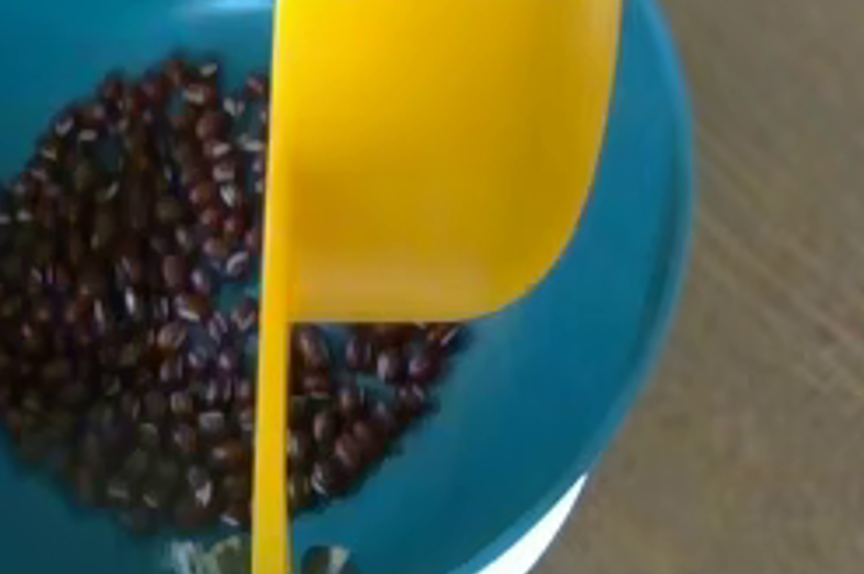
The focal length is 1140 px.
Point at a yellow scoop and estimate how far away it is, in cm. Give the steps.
Pixel: (445, 50)
Opposite edges: (272, 142), (592, 168)
Size in the image = sqrt((592 - 272)**2 + (168 - 142)**2) = 321 px
Real size ~ 3.1 cm
Distance from the camera = focal length * real size / size in the image = 1140 * 3.1 / 321 = 11.0 cm
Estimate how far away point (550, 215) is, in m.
0.108
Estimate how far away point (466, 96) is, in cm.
10.5
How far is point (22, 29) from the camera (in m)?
0.257
